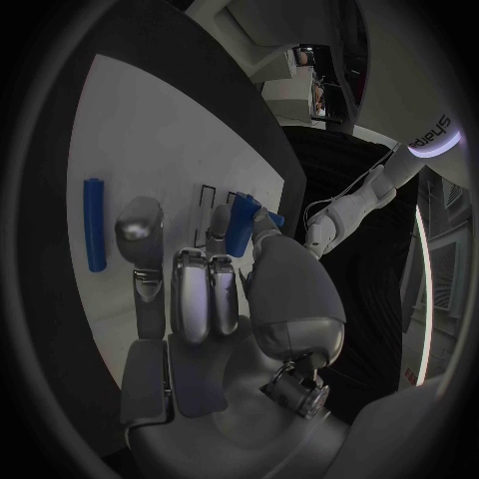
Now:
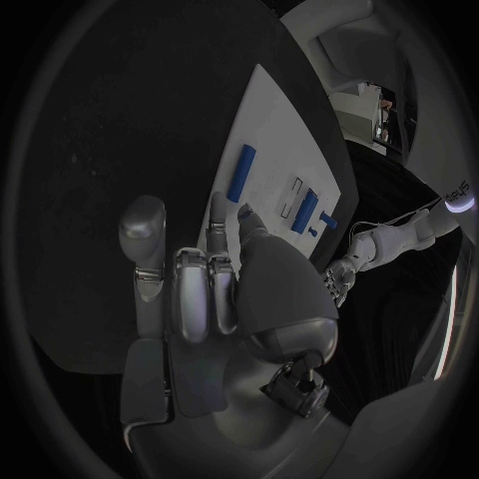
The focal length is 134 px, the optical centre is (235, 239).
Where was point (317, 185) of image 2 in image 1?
[250, 182]
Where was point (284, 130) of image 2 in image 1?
[164, 125]
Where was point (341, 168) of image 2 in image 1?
[278, 152]
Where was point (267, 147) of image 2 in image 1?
[137, 162]
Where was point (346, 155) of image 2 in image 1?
[282, 136]
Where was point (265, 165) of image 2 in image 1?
[142, 190]
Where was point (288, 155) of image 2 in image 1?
[182, 159]
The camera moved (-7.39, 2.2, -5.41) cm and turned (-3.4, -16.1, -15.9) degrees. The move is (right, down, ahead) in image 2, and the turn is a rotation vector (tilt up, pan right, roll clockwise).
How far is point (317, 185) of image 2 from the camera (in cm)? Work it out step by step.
Match in image 1: (250, 182)
Lens distortion: too large to triangulate
Depth by eye ≈ 23.8 cm
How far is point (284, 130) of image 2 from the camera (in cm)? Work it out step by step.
Match in image 1: (164, 125)
Lens distortion: too large to triangulate
Depth by eye ≈ 14.7 cm
